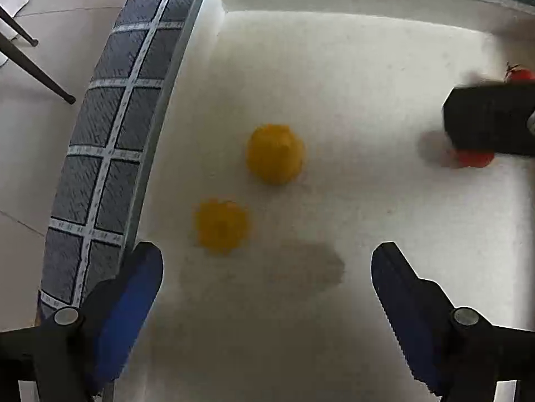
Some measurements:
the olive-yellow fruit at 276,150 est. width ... 23 mm.
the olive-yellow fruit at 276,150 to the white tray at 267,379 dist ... 94 mm.
